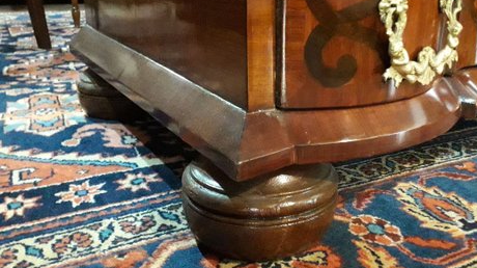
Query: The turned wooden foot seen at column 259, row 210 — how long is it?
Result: That's around 0.144 m.
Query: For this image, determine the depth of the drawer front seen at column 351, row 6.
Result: Estimated at 0.731 m.
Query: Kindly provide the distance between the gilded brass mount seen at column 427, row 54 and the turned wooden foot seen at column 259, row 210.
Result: The distance is about 0.239 m.
